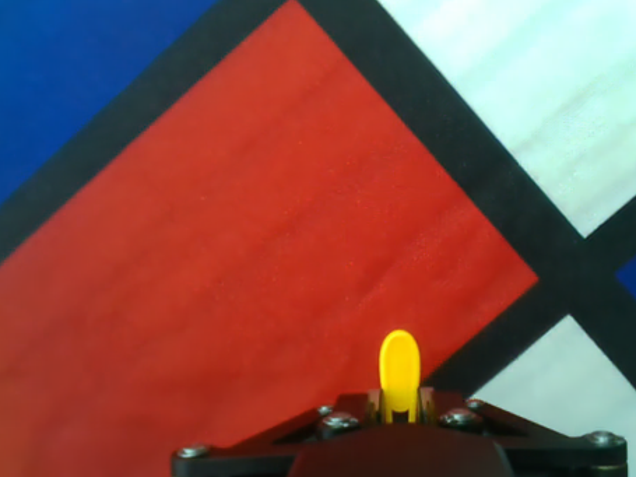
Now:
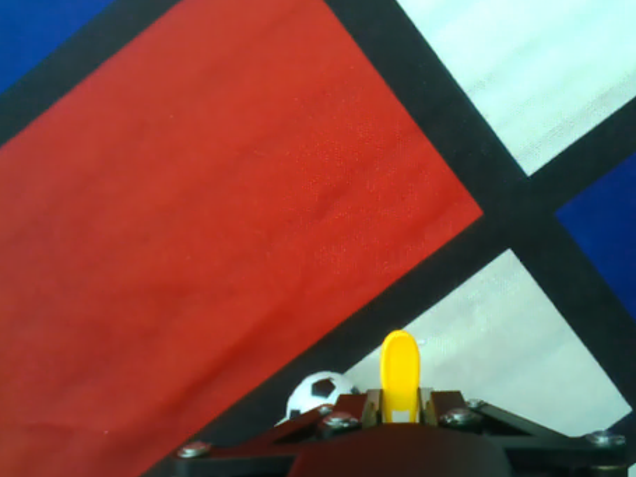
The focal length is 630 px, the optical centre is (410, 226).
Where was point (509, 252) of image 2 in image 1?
[569, 318]
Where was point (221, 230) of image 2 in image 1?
[263, 313]
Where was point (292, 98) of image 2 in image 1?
[329, 171]
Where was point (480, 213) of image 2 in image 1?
[535, 279]
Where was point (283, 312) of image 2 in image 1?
[333, 395]
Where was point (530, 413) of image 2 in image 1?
out of view
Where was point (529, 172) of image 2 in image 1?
[584, 234]
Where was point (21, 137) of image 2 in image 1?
[45, 230]
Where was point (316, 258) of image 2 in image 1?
[365, 336]
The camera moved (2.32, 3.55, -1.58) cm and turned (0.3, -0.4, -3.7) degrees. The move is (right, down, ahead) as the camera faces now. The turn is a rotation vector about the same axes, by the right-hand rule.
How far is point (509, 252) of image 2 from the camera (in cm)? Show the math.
Same point in image 1: (569, 318)
Lens distortion: small
With the camera's turn undone = (569, 318) rotated by (-0.3, 0.4, 3.7) degrees = (567, 332)
Disparity in y = 332 - 252 = 80 px
Pixels from centre = 332 - 226 = 106 px
Depth = (focal length * move down - pixels from centre * move ahead) / disparity = (630 * 3.55 - 106 * (-1.58)) / 80 = (2236.5 - (-167.48)) / 80 = 2403.98 / 80 = 30.0 cm
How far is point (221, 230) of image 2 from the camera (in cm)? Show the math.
Same point in image 1: (263, 313)
Lens distortion: small
With the camera's turn undone = (263, 313) rotated by (-0.3, 0.4, 3.7) degrees = (262, 307)
Disparity in y = 307 - 230 = 77 px
Pixels from centre = 307 - 226 = 81 px
Depth = (focal length * move down - pixels from centre * move ahead) / disparity = (630 * 3.55 - 81 * (-1.58)) / 77 = (2236.5 - (-127.98)) / 77 = 2364.48 / 77 = 30.7 cm
